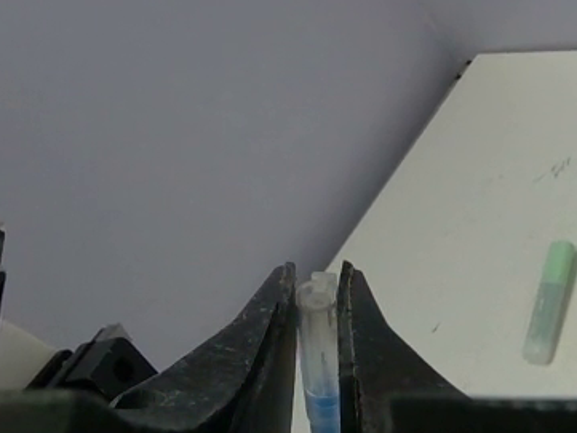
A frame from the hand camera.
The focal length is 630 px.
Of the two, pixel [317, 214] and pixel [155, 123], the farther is pixel [317, 214].
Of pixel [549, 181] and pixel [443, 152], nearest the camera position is pixel [549, 181].
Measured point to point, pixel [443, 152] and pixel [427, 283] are 20.1 cm apart.
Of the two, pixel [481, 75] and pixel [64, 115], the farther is pixel [481, 75].
